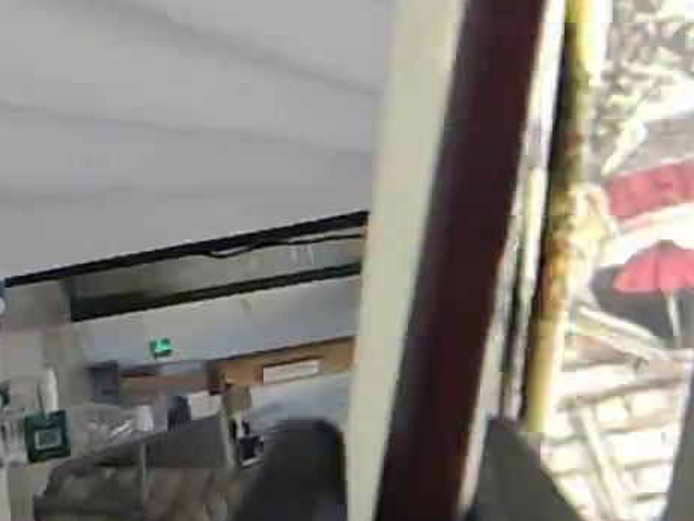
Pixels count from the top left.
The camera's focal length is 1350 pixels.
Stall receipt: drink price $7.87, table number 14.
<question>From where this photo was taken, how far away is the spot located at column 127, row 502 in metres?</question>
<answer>Close to 3.46 m.</answer>
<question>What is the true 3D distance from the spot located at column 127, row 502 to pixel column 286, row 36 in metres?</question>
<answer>~1.78 m</answer>
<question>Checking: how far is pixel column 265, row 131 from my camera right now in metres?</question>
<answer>Roughly 2.27 m from the viewpoint.</answer>
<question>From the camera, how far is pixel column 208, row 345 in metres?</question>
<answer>The depth is 6.20 m.</answer>
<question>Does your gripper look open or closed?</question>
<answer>Open, it appears</answer>
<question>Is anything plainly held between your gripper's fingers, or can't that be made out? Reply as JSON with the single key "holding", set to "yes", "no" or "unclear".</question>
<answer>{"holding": "unclear"}</answer>
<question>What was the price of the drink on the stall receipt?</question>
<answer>$7.87</answer>
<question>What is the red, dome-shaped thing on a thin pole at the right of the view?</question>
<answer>A red umbrella</answer>
